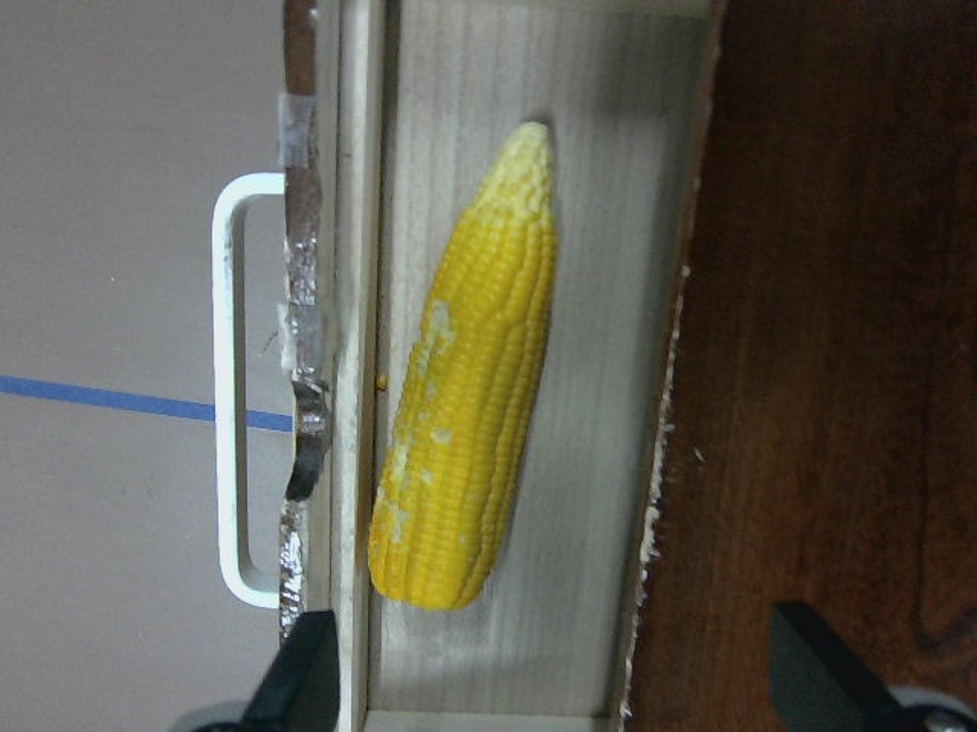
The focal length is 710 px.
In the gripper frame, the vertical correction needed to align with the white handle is 0.073 m up.
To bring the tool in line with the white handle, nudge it left.
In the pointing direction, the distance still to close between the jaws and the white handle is 0.122 m.
